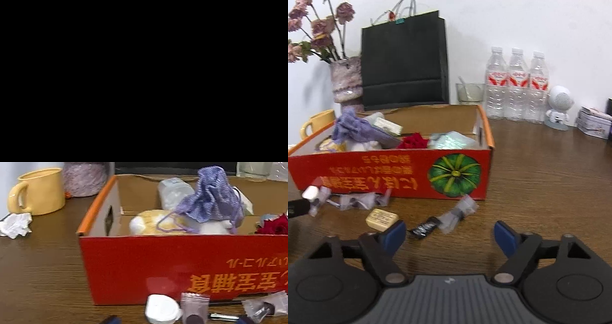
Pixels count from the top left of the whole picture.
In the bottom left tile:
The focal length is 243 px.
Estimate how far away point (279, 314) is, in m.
0.205
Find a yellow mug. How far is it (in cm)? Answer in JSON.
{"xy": [38, 191], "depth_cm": 38.4}
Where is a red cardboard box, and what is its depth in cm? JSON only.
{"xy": [212, 269], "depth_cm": 20.2}
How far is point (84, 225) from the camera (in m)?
0.187
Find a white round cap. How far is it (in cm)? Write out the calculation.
Pixel: (161, 309)
Endpoints: (145, 306), (181, 315)
Size in the image = √((181 - 145)² + (315 - 306)²) = 37 px
True size ≈ 3.0 cm
Depth = focal length · true size / size in the image = 243 · 3.0 / 37 = 19.7 cm
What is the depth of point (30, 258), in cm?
27.7
